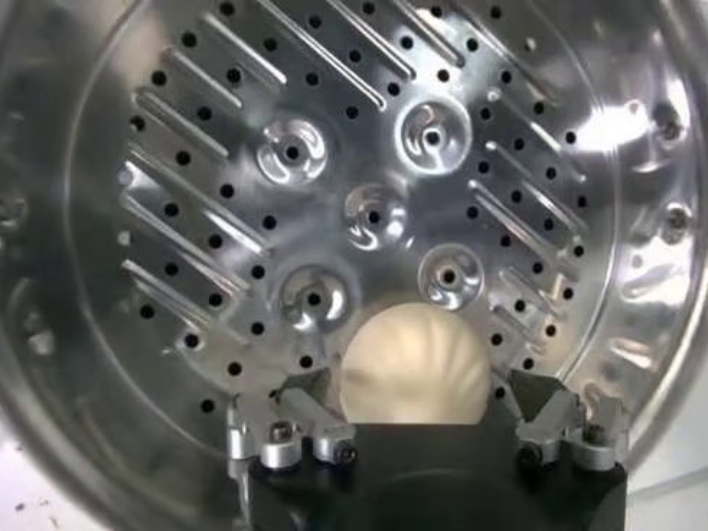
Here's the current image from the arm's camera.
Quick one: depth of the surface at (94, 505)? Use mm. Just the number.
168
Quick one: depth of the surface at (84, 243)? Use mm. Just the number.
210
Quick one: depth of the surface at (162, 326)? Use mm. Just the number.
226
